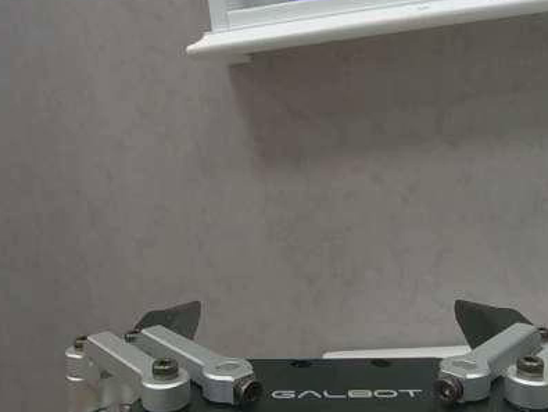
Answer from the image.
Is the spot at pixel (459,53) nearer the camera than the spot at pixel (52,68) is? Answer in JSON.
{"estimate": true}

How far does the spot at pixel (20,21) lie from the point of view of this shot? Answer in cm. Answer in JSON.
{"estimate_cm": 66.1}

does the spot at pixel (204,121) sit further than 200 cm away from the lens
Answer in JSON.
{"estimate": false}

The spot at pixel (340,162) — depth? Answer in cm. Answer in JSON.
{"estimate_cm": 62.1}

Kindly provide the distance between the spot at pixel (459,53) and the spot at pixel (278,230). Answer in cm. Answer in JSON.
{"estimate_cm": 28.8}

